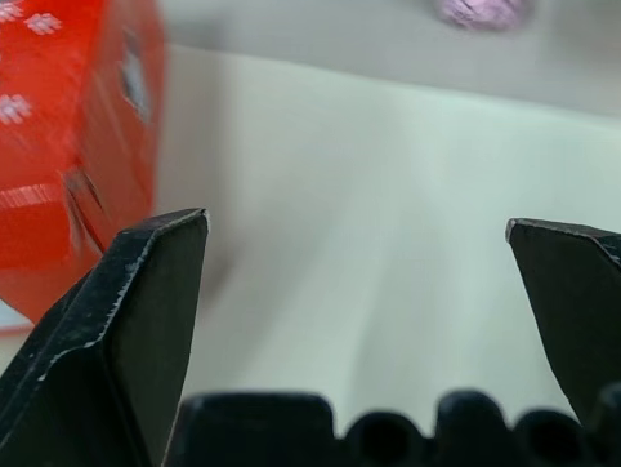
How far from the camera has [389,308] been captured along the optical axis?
194 mm

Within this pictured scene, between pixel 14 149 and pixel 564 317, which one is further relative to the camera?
pixel 14 149

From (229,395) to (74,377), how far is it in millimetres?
19

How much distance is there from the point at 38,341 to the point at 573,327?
76mm

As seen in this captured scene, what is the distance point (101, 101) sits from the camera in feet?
0.54

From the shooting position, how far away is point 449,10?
303 millimetres

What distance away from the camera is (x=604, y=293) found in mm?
72

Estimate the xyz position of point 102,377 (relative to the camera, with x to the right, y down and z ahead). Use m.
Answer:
(-0.024, 0.017, 0.060)

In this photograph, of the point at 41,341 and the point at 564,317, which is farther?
the point at 564,317

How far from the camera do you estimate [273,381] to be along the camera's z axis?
17.8 centimetres

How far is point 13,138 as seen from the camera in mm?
141

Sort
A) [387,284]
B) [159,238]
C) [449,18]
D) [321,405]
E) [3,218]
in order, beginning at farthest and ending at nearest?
[449,18]
[387,284]
[3,218]
[159,238]
[321,405]

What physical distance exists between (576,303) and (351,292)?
12.2cm

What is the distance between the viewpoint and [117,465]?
67 mm

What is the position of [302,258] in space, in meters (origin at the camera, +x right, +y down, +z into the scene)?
(-0.003, 0.010, 0.208)

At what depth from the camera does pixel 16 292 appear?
0.14 meters

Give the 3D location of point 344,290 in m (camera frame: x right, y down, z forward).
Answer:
(0.013, 0.022, 0.199)

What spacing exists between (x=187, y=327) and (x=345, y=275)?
122 millimetres

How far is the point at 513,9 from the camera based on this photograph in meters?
0.32

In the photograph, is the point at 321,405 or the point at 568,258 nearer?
the point at 321,405

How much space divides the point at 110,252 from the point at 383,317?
13.3 centimetres

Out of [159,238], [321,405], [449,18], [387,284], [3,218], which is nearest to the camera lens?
[321,405]

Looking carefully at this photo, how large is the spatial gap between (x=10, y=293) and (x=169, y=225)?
0.09 m
